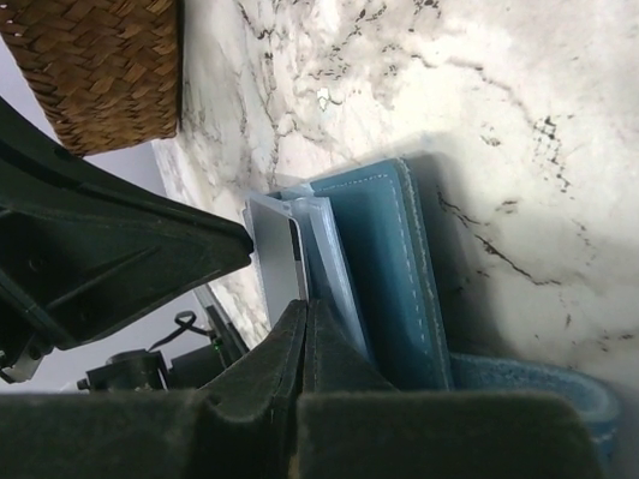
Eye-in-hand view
Report the depth value at the woven basket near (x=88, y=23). [centimeters] -> 21.7 centimetres
Which way is the woven basket, left or right of the gripper jaws? -> left
